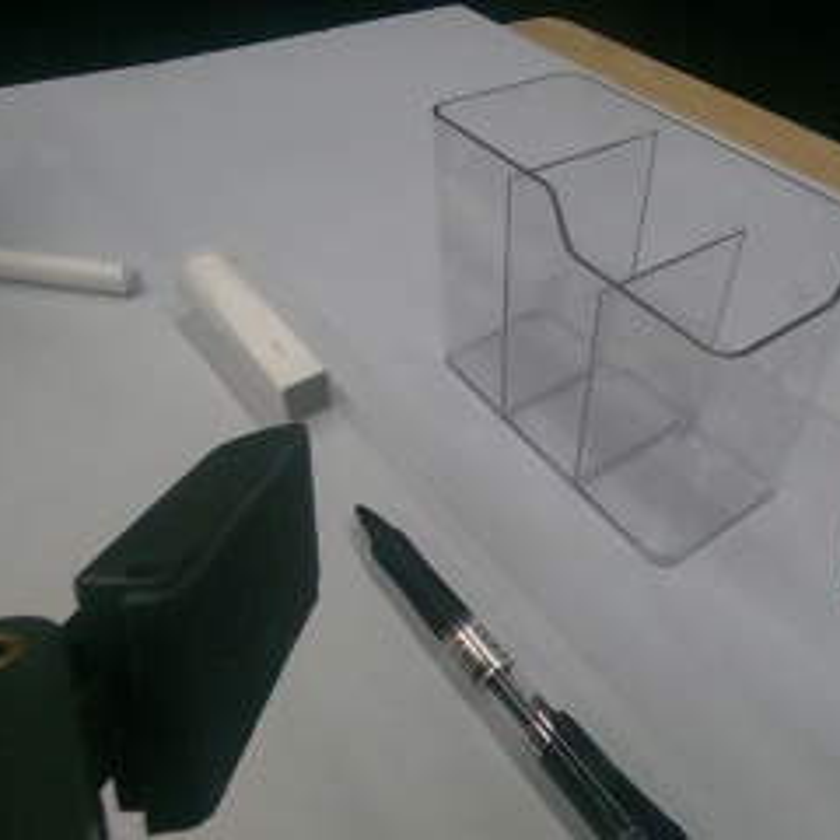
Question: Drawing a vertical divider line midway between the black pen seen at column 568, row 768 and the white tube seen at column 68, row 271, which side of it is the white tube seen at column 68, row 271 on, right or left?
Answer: Left

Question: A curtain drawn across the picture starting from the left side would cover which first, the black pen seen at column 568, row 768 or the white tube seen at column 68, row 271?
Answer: The white tube

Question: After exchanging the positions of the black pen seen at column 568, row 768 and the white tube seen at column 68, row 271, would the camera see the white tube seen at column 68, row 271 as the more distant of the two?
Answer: No

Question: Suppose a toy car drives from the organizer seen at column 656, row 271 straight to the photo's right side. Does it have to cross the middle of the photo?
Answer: No

